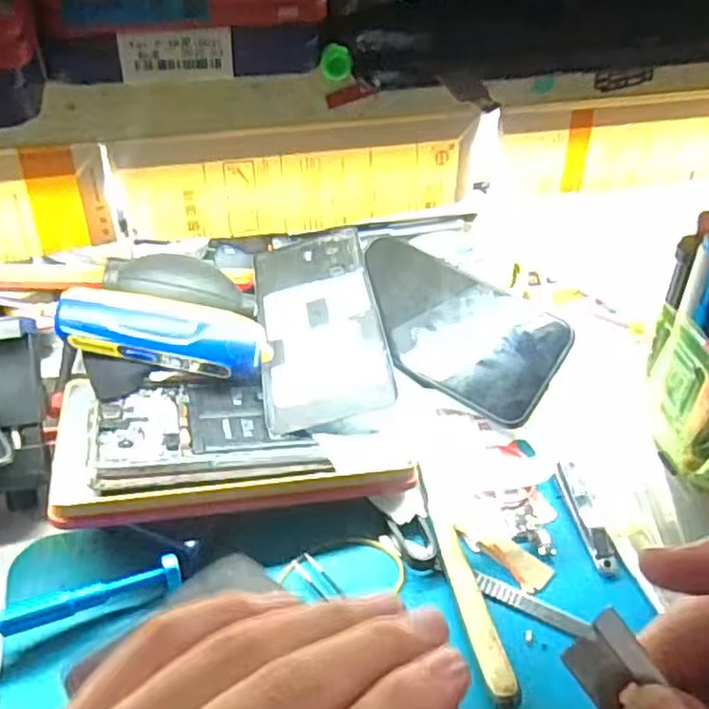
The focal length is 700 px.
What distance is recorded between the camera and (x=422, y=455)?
0.389 m

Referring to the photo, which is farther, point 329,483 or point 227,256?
point 227,256

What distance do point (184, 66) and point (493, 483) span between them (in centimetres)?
25.9

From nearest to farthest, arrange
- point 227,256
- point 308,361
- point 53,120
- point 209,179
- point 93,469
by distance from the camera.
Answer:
1. point 53,120
2. point 209,179
3. point 93,469
4. point 308,361
5. point 227,256

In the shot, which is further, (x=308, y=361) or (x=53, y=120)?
(x=308, y=361)

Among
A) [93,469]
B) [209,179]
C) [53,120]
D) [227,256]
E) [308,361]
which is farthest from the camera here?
[227,256]

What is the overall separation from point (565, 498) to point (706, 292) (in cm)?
12.8

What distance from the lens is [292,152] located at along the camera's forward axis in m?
0.302

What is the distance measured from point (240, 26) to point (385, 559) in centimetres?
24.9

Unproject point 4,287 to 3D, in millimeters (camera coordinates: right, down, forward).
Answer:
(-216, -41, 433)

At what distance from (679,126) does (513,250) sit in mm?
145

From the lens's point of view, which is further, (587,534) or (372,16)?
(587,534)

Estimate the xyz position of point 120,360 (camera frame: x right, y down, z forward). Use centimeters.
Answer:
(-13.3, 0.3, 39.6)

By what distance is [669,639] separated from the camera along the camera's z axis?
0.182 metres

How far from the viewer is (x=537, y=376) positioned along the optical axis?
1.318 feet

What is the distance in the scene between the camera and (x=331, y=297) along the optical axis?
17.21 inches

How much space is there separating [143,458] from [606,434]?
261mm

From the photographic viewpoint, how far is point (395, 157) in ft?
1.030

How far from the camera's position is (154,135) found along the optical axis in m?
0.284

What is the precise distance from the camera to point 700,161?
0.359 meters

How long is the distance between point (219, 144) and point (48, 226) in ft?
0.254

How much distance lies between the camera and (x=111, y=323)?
15.12 inches

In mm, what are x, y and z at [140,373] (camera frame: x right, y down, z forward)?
(-123, 11, 401)
